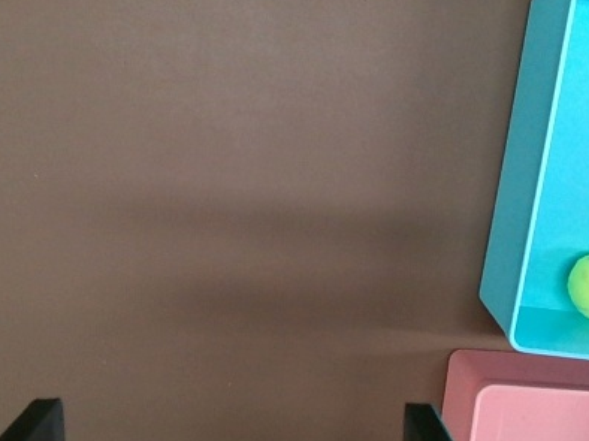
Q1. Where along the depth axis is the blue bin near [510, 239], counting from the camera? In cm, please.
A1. 51.4

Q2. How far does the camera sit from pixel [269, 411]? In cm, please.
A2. 59.6

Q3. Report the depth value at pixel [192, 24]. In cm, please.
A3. 52.5

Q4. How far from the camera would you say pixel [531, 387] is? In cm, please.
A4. 49.7

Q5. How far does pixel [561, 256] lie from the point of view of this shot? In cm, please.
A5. 58.2

